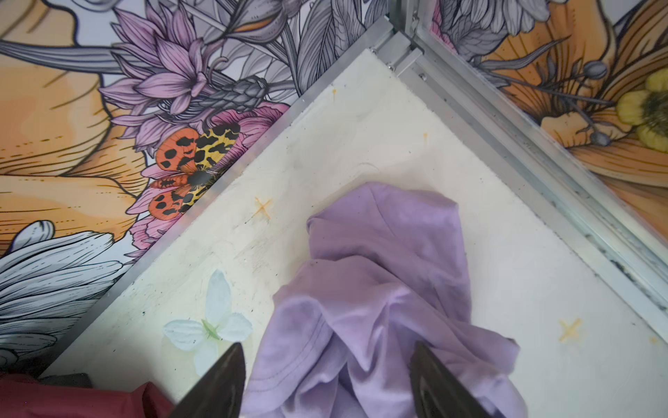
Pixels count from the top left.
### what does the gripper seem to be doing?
it looks like it's reaching for or handling the piece of purple fabric.

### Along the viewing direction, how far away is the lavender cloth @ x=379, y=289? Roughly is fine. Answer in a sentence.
Seen from the camera, the lavender cloth @ x=379, y=289 lies at a depth of 0.15 meters.

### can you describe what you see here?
a piece of light purple fabric lies bunched up on a whitish surface with faded flower and star-like marks. metal-coloured edging meets in a corner at the top, and beyond it are panels printed with big flowers and an orange and yellow spotted butterfly. dark gripper tips show at the bottom, and there's something dark red in the lower left corner.

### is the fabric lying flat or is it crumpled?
it's crumpled and bunched up, with lots of folds.

